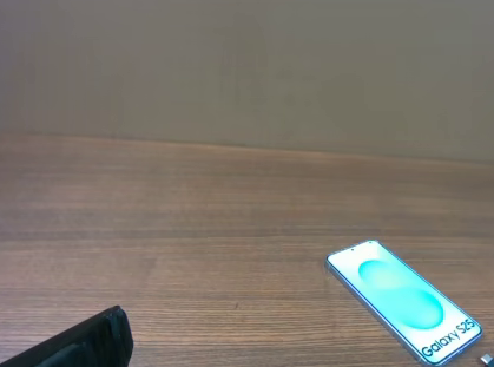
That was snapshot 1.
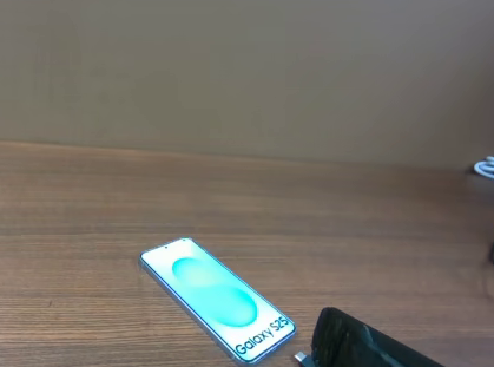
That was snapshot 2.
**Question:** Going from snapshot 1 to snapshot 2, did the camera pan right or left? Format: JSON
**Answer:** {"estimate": "right"}

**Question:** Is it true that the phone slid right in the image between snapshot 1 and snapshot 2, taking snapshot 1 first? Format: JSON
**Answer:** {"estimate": "no"}

